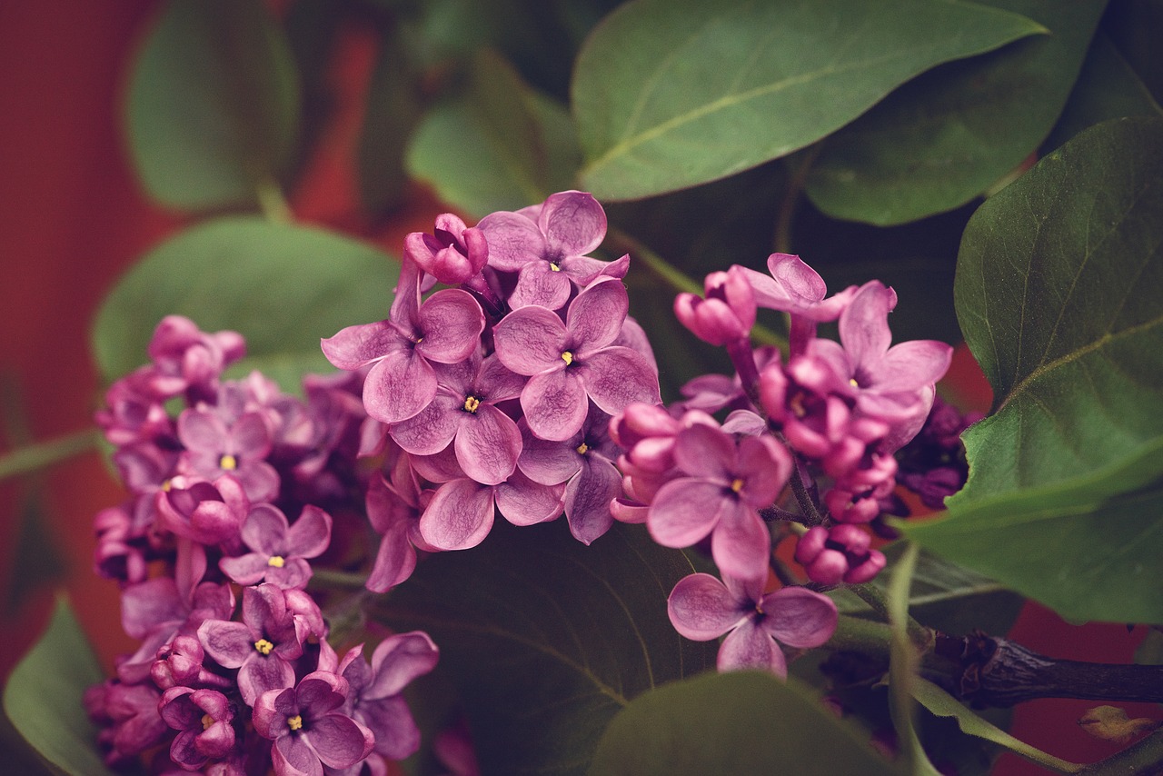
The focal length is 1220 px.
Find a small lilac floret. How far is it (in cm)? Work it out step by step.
Location: (750, 619)
Edges: (667, 607), (833, 631)
Size in pixels = sqrt((833 - 667)^2 + (631 - 607)^2) = 168 px
Physical size: about 1.7 cm
Depth = focal length * physical size / size in pixels = 1220 * 1.7 / 168 = 12.3 cm
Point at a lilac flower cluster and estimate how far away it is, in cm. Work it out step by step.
Location: (776, 452)
Edges: (720, 666), (821, 278)
Size in pixels = sqrt((821 - 720)^2 + (666 - 278)^2) = 401 px
Physical size: about 3.9 cm
Depth = focal length * physical size / size in pixels = 1220 * 3.9 / 401 = 11.9 cm
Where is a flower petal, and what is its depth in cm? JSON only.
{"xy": [704, 607], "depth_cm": 12.1}
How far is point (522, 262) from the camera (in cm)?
12.9
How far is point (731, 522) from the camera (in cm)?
11.4
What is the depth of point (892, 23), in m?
0.152
